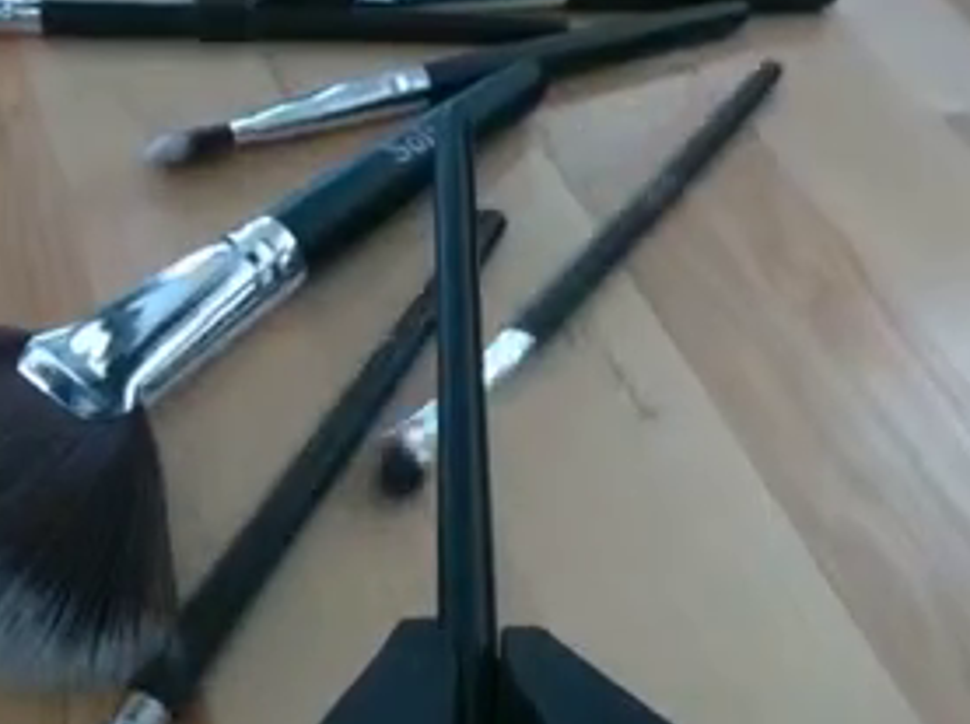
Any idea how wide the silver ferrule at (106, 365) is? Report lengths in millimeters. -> Probably around 14 millimeters.
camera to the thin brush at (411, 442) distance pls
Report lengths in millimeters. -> It's roughly 164 millimeters from the lens.
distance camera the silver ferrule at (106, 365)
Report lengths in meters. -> About 0.157 meters.
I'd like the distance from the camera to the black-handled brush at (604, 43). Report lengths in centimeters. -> About 22.9 centimeters.
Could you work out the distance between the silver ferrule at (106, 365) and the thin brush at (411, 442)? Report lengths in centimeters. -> ~4.4 centimeters
